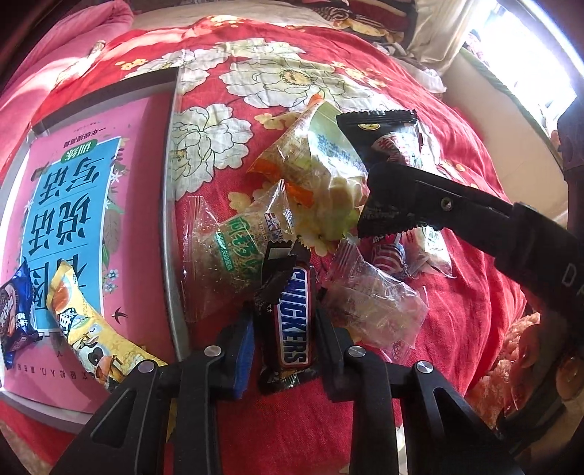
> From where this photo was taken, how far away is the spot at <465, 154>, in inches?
9.4 in
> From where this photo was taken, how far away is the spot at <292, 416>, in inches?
4.0 in
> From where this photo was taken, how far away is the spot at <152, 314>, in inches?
4.3 in
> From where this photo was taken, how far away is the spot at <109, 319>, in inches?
4.0 in
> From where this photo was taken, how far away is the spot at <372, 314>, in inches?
4.4 in
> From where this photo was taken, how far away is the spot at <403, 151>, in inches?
3.5 in
